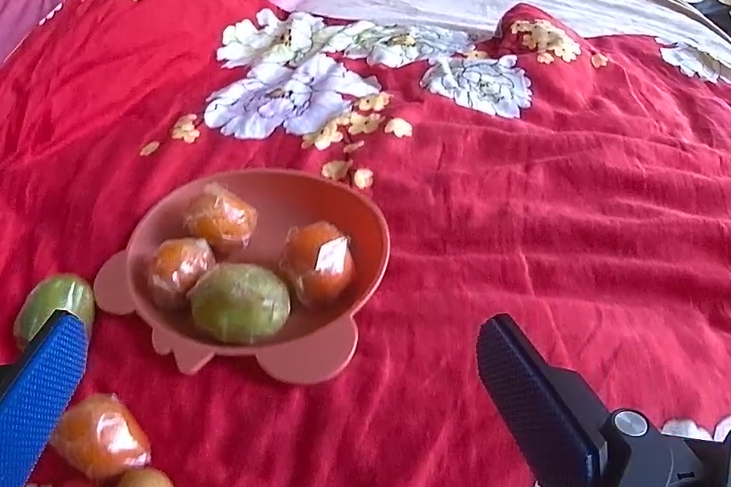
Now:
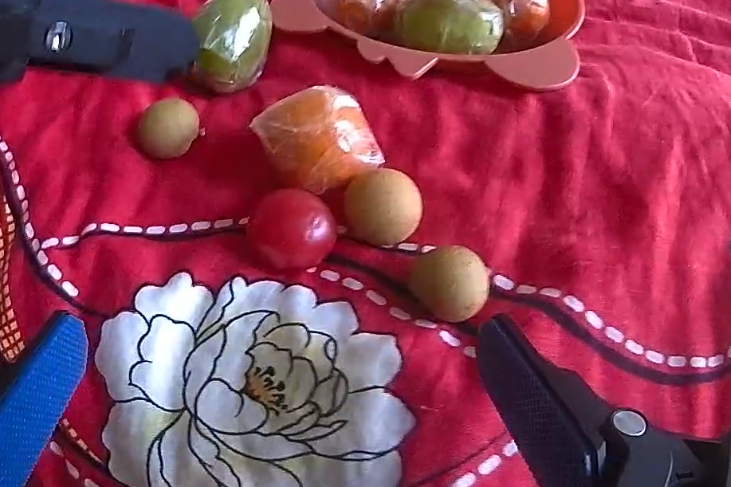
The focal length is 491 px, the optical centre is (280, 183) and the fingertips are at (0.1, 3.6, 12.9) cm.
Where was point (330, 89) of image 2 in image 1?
[103, 404]
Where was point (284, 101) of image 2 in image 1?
[66, 415]
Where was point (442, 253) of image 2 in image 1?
out of view
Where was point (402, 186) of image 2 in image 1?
[159, 486]
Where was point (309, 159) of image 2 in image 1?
[84, 464]
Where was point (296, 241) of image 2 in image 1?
out of view
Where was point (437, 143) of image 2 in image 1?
[203, 438]
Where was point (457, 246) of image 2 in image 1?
out of view
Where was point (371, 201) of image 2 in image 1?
out of view
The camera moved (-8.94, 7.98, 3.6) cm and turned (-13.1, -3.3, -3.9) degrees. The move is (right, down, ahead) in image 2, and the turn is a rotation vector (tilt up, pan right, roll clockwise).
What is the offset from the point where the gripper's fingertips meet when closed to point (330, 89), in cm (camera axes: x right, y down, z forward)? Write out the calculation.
Match in image 1: (103, 404)
Lens distortion: too large to triangulate
Estimated depth ≈ 17.1 cm
Right of the camera = (x − centre x) × depth / focal length = (330 − 280) × 17.1 / 491 = 1.7 cm
Down from the camera = (y − centre y) × depth / focal length = (89 − 183) × 17.1 / 491 = -3.3 cm
Offset = (right, down, depth) − fingertips = (1.7, -3.3, 17.1) − (0.1, 3.6, 12.9) = (1.6, -6.9, 4.2) cm
Is that point where the fingertips would close? no
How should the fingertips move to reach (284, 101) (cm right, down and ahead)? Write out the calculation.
Match in image 1: (66, 415)
Lens distortion: too large to triangulate
Estimated depth ≈ 17.1 cm
Right of the camera = (x − centre x) × depth / focal length = (284 − 280) × 17.1 / 491 = 0.1 cm
Down from the camera = (y − centre y) × depth / focal length = (101 − 183) × 17.1 / 491 = -2.9 cm
Offset = (right, down, depth) − fingertips = (0.1, -2.9, 17.1) − (0.1, 3.6, 12.9) = (0.0, -6.5, 4.2) cm
Is that point where the fingertips would close? no
